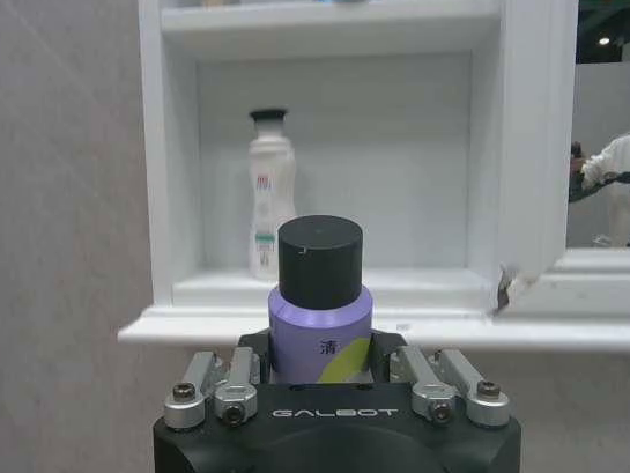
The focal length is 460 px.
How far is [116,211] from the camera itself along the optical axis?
0.49 m

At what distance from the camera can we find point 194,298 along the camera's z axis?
38.1cm

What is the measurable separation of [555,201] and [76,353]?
19.88 inches

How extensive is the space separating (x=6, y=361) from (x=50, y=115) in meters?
0.29

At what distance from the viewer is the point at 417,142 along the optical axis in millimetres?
449

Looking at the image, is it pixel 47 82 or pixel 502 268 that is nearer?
pixel 502 268

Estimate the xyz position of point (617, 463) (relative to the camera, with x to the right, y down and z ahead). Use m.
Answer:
(0.309, 0.231, 0.472)

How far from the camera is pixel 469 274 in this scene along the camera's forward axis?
41.0cm

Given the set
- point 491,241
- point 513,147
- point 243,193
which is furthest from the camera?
point 243,193

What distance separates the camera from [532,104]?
33.5 cm

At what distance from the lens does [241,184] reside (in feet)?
1.53

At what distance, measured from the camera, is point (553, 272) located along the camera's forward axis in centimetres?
34.5

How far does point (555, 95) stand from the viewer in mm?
331

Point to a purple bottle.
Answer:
[321,315]

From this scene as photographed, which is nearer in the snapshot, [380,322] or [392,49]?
[380,322]

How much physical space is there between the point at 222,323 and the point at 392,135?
242mm

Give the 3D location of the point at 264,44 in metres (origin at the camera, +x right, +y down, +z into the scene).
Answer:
(-0.045, -0.169, 0.398)

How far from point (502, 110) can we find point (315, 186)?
0.616ft
